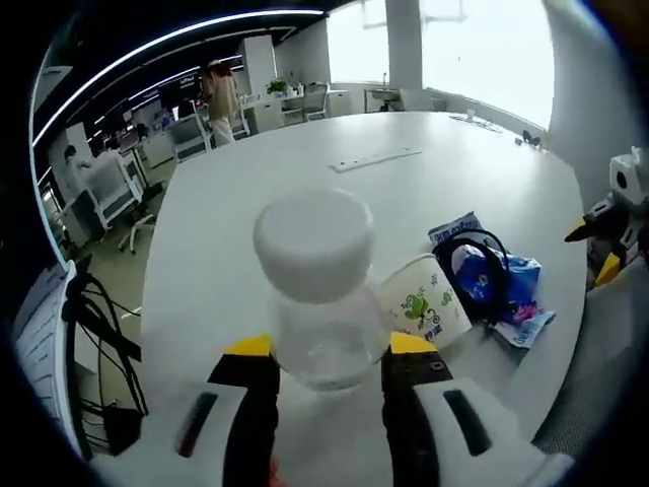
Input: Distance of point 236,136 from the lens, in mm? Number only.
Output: 2467
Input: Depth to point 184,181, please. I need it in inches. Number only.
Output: 21.6
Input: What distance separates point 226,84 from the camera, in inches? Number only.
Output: 64.9
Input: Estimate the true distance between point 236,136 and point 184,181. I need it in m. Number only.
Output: 2.430
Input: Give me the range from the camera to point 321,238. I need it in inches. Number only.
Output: 1.9
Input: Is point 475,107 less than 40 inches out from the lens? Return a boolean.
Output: false
